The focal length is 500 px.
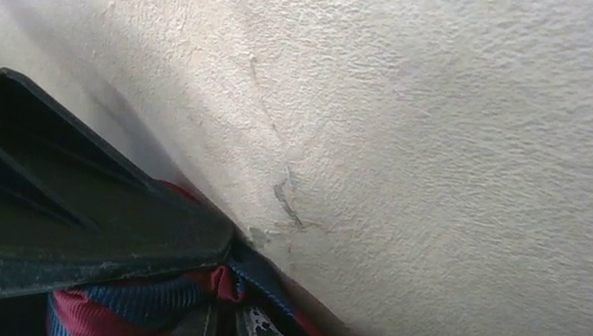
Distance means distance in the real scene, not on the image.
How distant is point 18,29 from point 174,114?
0.312 ft

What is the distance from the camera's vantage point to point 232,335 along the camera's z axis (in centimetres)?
10.3

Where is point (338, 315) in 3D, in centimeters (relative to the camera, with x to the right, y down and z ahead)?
(1.0, 3.7, 12.7)

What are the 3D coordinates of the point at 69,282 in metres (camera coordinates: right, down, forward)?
(-0.054, 0.027, 0.112)

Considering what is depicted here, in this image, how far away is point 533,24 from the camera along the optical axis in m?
0.067

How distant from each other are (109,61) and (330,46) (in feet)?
0.275

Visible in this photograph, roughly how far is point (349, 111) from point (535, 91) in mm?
32

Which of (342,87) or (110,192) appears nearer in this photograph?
(342,87)

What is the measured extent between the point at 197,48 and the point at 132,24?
2.7 cm

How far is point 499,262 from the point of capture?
0.289 feet

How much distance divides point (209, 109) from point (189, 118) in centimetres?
1.1

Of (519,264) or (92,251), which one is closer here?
(519,264)

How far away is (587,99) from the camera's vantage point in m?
0.067

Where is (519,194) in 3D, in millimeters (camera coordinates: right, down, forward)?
(33, 4, 80)

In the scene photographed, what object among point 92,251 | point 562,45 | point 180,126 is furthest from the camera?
point 180,126

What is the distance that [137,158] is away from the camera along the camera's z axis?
16.3 centimetres

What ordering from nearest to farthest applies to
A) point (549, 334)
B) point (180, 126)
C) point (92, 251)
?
point (549, 334) → point (92, 251) → point (180, 126)

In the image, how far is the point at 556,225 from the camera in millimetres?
78

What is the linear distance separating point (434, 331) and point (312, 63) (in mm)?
61

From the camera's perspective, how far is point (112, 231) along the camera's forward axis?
0.403ft

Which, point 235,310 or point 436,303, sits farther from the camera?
point 235,310

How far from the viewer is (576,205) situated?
7.5 centimetres

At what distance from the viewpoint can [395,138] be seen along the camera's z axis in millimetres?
90
